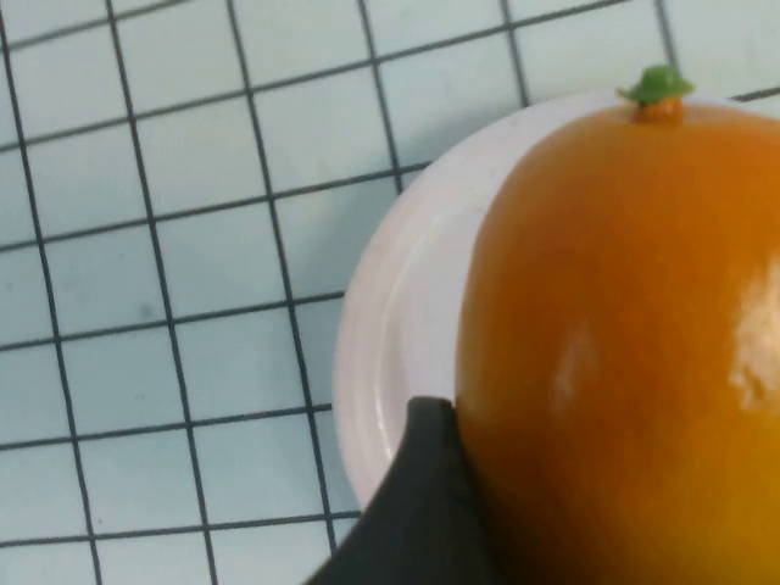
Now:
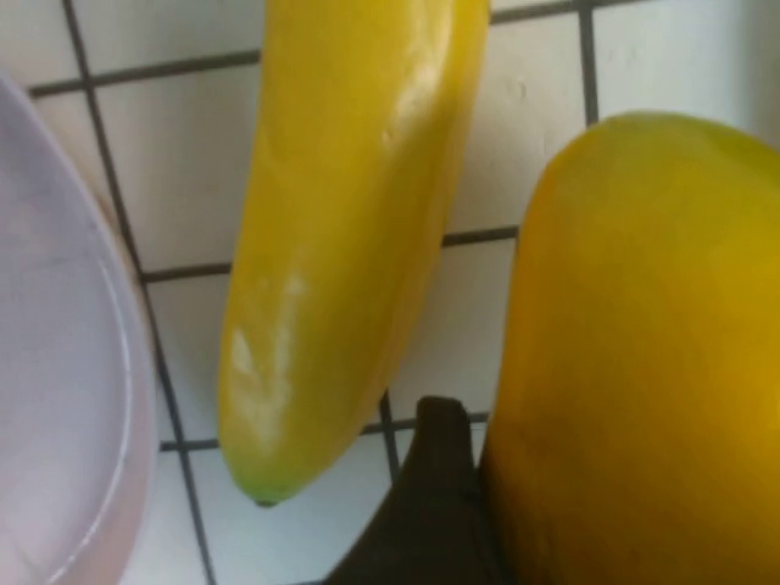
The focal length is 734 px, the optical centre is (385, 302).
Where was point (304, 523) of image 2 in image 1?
out of view
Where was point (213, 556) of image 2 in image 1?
out of view
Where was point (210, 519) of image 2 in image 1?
out of view
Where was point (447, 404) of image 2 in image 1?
on the gripper
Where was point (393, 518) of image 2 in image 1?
on the gripper
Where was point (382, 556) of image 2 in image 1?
on the gripper
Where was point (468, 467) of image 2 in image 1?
on the gripper
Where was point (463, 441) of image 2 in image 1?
on the gripper
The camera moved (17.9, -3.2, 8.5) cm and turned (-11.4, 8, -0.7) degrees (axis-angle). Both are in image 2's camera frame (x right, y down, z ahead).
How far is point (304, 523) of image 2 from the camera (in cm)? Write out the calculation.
Same point in image 1: out of view, so can't triangulate
Estimated depth ~ 19.3 cm
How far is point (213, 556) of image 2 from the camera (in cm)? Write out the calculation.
Same point in image 1: out of view, so can't triangulate
Estimated depth ~ 19.8 cm
